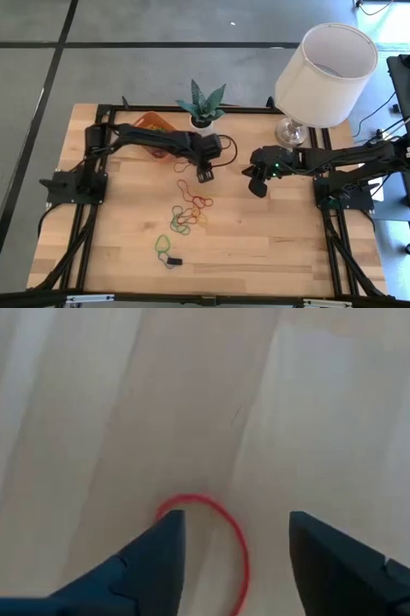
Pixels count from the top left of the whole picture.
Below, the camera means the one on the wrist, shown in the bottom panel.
- How far is the spot at pixel 393,577 from me, looking through this camera? [metres]
- 0.066 m.
- the depth at the spot at pixel 107,469? [metres]
- 0.128 m.
- Give an estimate of the distance between the spot at pixel 269,522 and the spot at pixel 107,469. [metres]
- 0.061 m.
